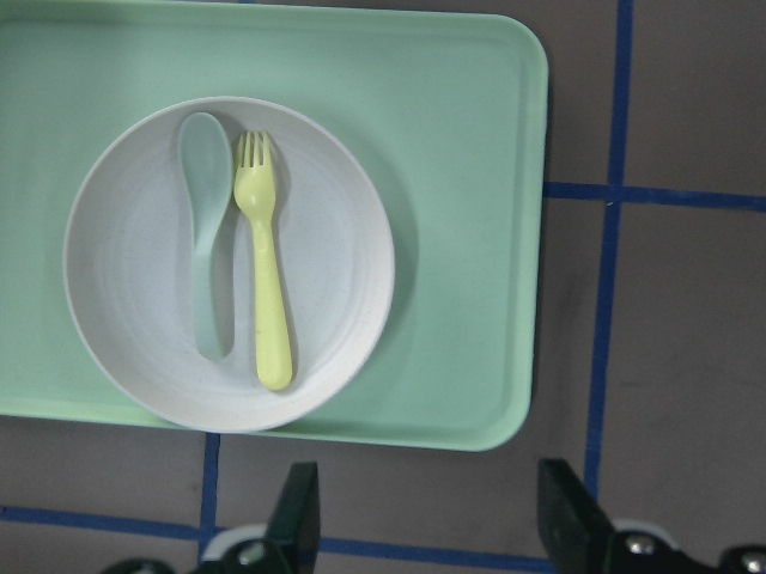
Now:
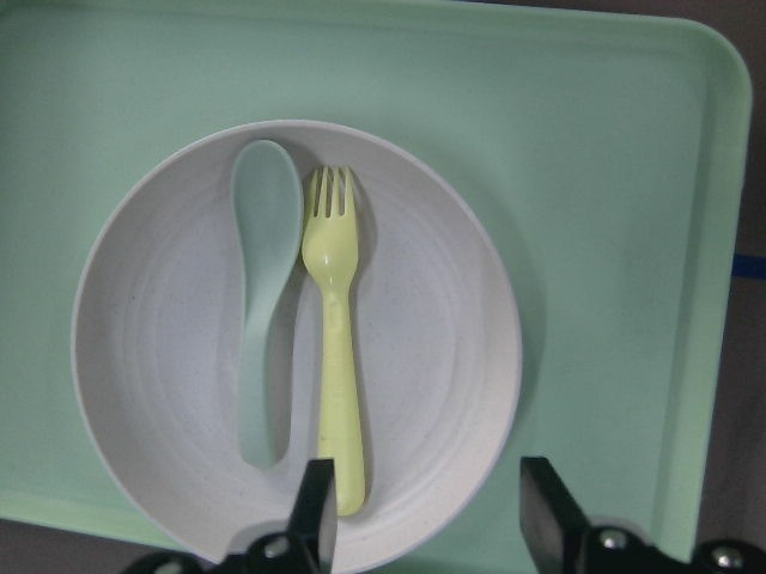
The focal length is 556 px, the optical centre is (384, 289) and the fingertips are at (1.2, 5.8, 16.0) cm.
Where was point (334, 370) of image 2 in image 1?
[264, 281]
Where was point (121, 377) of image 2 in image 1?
[102, 298]
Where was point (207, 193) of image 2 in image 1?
[161, 155]
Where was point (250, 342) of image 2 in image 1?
[199, 266]
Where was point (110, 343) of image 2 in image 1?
[93, 274]
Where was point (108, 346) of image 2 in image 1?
[91, 276]
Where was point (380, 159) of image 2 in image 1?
[286, 123]
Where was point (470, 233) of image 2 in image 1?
[356, 176]
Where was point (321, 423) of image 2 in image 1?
[256, 321]
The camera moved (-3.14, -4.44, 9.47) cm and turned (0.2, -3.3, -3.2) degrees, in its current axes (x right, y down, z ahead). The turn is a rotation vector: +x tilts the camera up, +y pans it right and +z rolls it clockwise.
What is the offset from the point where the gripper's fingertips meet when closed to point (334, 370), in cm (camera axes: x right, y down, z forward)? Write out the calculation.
Match in image 1: (264, 281)
Lens distortion: small
Corrected for the turn = (264, 281) rotated by (-0.2, 3.3, 3.2) degrees = (298, 277)
Disparity in y = 277 - 370 = -93 px
Pixels from centre = 277 - 289 = -12 px
Depth = (focal length · move down - pixels from centre · move ahead) / disparity = (556 · (-4.44) - (-12) · 9.47) / (-93) = (-2468.64 - (-113.64)) / (-93) = -2355 / (-93) = 25.3 cm
Right of the camera = (x - centre x) · depth / focal length = (334 - 384) · 25.3 / 556 = -2.3 cm
Down from the camera = (y - centre y) · depth / focal length = (370 - 289) · 25.3 / 556 = 3.7 cm
From the fingertips = (right, down, depth) - fingertips = (-2.3, 3.7, 25.3) - (1.2, 5.8, 16.0) = (-3.5, -2.1, 9.3) cm
Is that point where the fingertips would close? no
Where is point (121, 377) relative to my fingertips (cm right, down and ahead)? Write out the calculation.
Match in image 1: (102, 298)
Lens distortion: small
Corrected for the turn = (102, 298) rotated by (-0.2, 3.3, 3.2) degrees = (141, 285)
Disparity in y = 285 - 377 = -92 px
Pixels from centre = 285 - 289 = -4 px
Depth = (focal length · move down - pixels from centre · move ahead) / disparity = (556 · (-4.44) - (-4) · 9.47) / (-92) = (-2468.64 - (-37.88)) / (-92) = -2430.76 / (-92) = 26.4 cm
Right of the camera = (x - centre x) · depth / focal length = (121 - 384) · 26.4 / 556 = -12.5 cm
Down from the camera = (y - centre y) · depth / focal length = (377 - 289) · 26.4 / 556 = 4.2 cm
From the fingertips = (right, down, depth) - fingertips = (-12.5, 4.2, 26.4) - (1.2, 5.8, 16.0) = (-13.7, -1.6, 10.4) cm
Is that point where the fingertips would close? no
